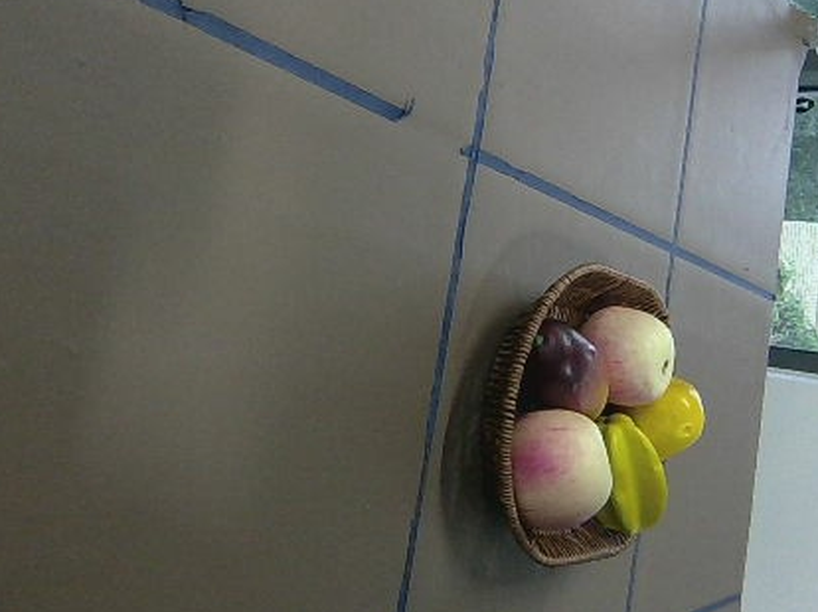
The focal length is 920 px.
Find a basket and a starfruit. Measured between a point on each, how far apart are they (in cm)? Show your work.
Basket: at (587, 289), depth ≈ 73.3 cm
Starfruit: at (641, 490), depth ≈ 73.4 cm
Difference across the image ≈ 16.7 cm
Depth difference = 73.4 − 73.3 = 0.1 cm
Straight-line distance = √(difference across the image² + depth difference²) = √(16.7² + 0.1²) = 16.7 cm
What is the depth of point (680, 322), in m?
0.984
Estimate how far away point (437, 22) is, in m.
0.605
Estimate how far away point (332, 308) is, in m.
0.534
